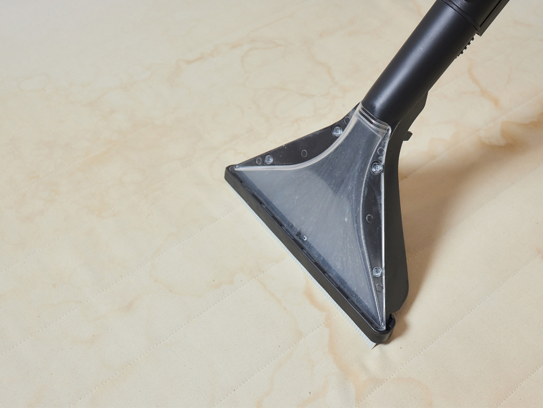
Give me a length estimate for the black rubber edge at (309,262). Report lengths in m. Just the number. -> 0.220
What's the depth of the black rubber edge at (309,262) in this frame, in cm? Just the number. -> 68.6
